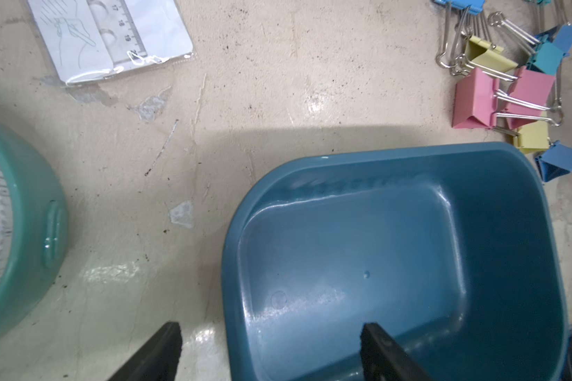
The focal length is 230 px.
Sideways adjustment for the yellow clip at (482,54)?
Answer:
Seen from the wrist camera, the yellow clip at (482,54) is offset from the fingertips by 209 millimetres right.
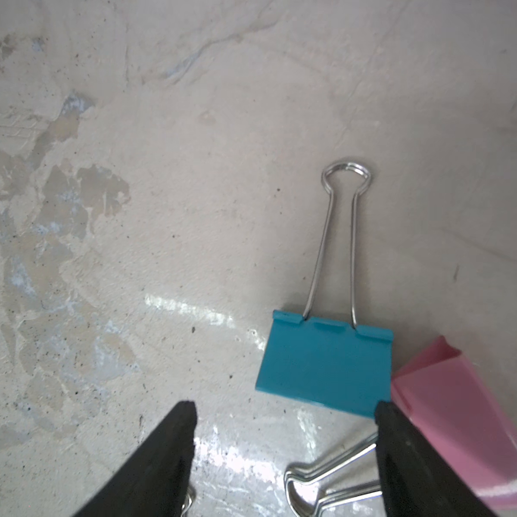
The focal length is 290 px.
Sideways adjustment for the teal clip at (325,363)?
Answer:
Seen from the wrist camera, the teal clip at (325,363) is offset from the fingertips by 15 millimetres right.
